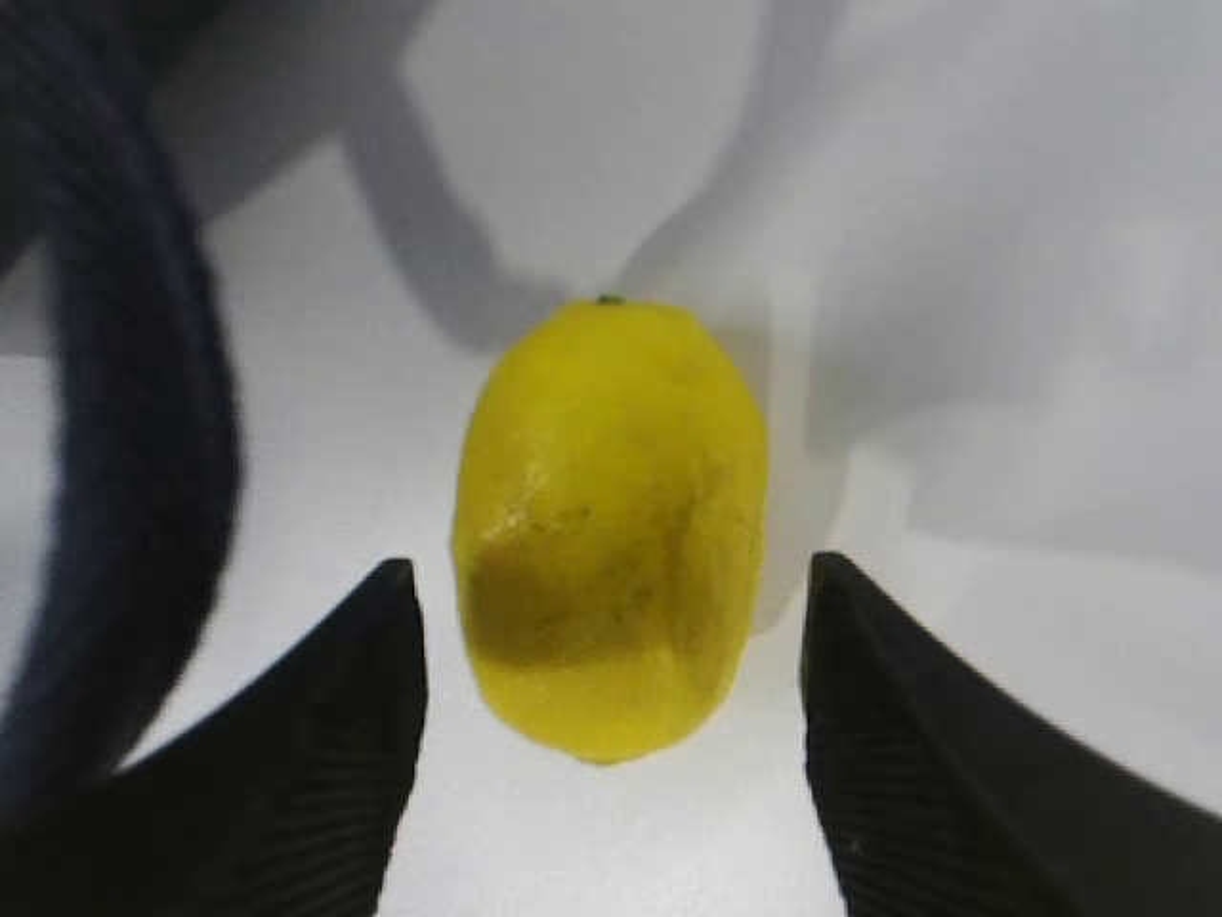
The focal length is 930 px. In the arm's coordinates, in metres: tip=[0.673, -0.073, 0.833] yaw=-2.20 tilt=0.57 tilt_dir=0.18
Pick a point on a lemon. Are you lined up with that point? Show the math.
Lemon: at (608, 514)
Where the gripper would land: (643, 598)
Error right in the image ≈ -0.005 m
Error up in the image ≈ 0.011 m
Image right, in the arm's axes = (cos(yaw), sin(yaw)) = (cos(-2.20), sin(-2.20)) = (-0.589, -0.808)
Image up, in the arm's axes = (-sin(yaw), cos(yaw)) = (0.808, -0.589)
Move = error right × image right + error up × image up = -0.005 × (-0.589, -0.808) + 0.011 × (0.808, -0.589) = (0.012, -0.002) m
New position = tip + move = (0.673, -0.073) + (0.012, -0.002) = (0.685, -0.075) m
Length of the move = √(0.012² + (-0.002)²) = 0.012 m
Lined up (within 0.02 m)? 0.012 < 0.02, so yes
